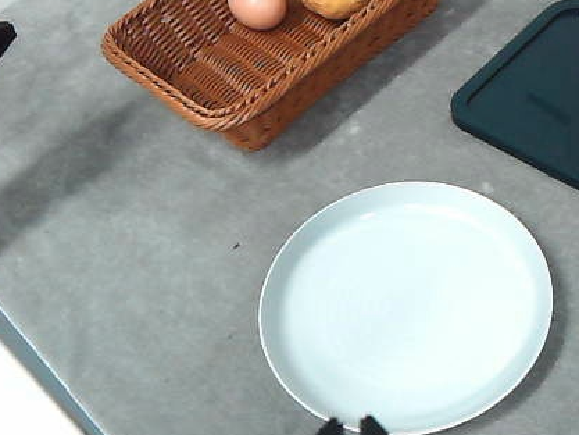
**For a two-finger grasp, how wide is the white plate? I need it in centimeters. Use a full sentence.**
In reality, the white plate is 18.3 cm wide.

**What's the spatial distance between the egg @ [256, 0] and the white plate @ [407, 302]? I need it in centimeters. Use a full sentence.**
From the egg @ [256, 0] to the white plate @ [407, 302] it is 31.9 cm.

